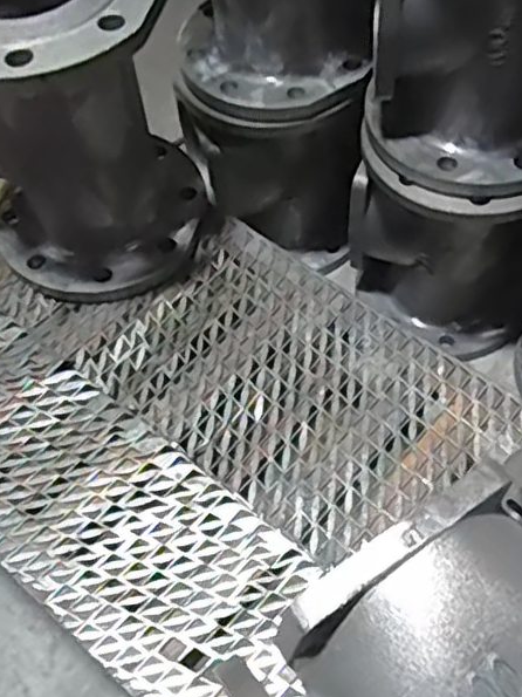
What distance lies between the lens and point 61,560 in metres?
0.570

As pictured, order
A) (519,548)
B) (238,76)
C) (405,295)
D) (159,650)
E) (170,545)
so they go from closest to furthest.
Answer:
(519,548), (159,650), (170,545), (238,76), (405,295)

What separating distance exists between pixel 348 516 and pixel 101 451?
0.219 m

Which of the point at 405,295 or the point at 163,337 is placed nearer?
the point at 163,337

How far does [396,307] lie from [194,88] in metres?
0.344

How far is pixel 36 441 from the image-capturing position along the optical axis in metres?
0.641

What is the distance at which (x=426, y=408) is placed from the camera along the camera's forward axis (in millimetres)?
634

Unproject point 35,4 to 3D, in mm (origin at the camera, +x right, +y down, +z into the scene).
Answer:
(-190, -286, 663)

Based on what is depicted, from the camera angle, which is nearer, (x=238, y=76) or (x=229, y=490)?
(x=229, y=490)

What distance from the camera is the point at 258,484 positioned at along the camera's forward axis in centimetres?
60.3

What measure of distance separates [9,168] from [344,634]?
1.709ft

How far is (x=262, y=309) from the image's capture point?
2.321 feet

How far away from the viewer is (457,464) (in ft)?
1.965

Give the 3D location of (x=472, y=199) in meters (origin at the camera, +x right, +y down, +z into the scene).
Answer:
(0.197, -0.136, 0.694)

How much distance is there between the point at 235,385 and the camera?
657mm

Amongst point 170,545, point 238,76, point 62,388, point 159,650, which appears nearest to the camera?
point 159,650

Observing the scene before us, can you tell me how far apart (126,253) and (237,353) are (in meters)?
0.152

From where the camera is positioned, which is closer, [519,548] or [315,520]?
[519,548]

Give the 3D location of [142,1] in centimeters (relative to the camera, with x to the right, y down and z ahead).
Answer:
(-8.4, -24.4, 55.8)

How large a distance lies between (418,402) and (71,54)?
14.89 inches

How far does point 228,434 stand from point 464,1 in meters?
0.388

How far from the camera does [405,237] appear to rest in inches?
32.25

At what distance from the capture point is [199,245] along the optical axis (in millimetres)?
759
